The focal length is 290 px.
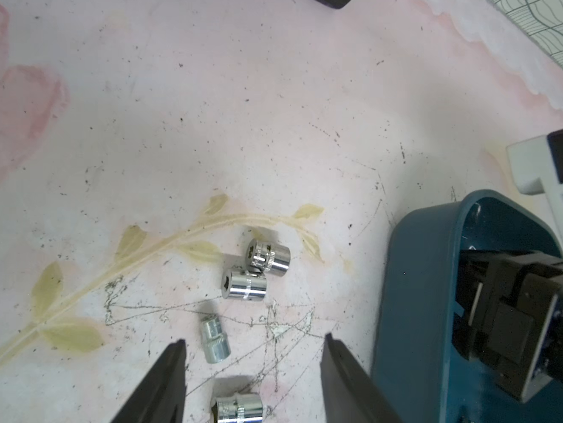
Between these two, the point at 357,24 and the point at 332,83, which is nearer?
the point at 332,83

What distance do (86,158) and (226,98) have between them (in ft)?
0.324

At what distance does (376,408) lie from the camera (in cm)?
7.0

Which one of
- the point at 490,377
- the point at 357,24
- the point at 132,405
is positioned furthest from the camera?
the point at 490,377

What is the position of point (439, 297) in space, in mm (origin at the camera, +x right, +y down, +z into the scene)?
(104, 53, 206)

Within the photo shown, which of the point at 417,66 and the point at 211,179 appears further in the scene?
the point at 417,66

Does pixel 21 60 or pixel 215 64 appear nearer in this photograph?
pixel 21 60

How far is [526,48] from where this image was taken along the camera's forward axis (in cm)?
45.0

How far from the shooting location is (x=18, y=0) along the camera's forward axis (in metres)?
0.141

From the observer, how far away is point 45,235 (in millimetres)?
142

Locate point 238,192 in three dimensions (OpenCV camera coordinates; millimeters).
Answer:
(-31, -13, 201)

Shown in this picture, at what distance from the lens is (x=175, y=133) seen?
18.1 centimetres

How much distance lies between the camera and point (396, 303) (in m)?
0.239

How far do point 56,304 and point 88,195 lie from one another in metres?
0.056

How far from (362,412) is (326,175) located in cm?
18.7

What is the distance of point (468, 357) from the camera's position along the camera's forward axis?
20.1 centimetres

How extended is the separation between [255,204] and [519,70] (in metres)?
0.459

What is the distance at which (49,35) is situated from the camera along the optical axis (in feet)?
0.484

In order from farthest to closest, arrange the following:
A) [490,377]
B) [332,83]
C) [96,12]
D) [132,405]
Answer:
1. [490,377]
2. [332,83]
3. [96,12]
4. [132,405]

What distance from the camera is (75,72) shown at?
153 millimetres

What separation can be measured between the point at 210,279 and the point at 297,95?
0.150m

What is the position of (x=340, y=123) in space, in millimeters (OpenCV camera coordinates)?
(51, -73, 254)
